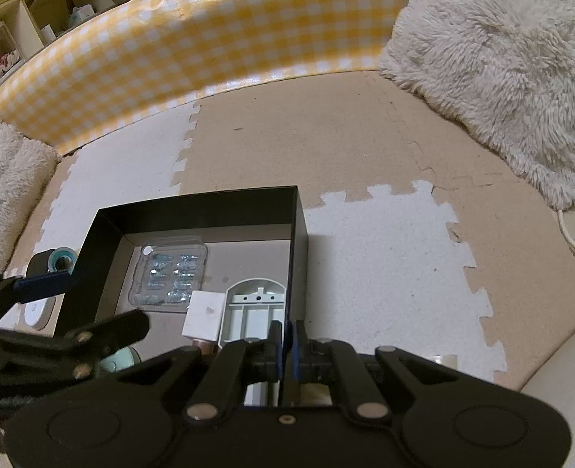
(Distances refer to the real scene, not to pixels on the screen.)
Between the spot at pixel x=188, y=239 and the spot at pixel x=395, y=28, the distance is 43.1 centimeters.
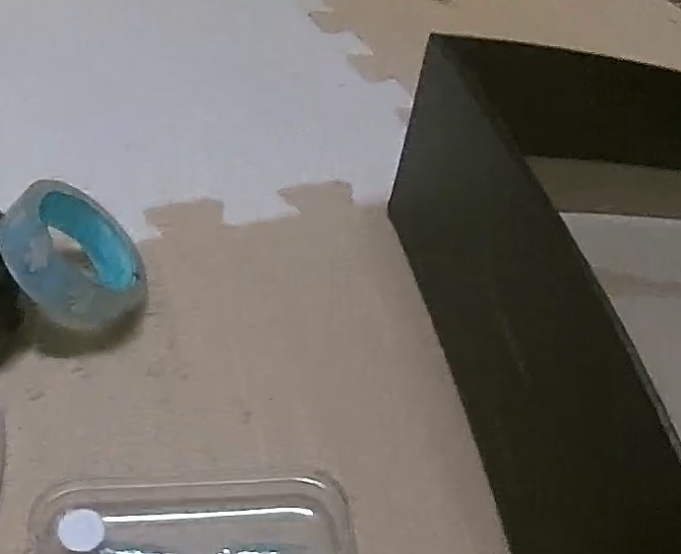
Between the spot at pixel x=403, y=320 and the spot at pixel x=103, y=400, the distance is 9.1 centimeters.
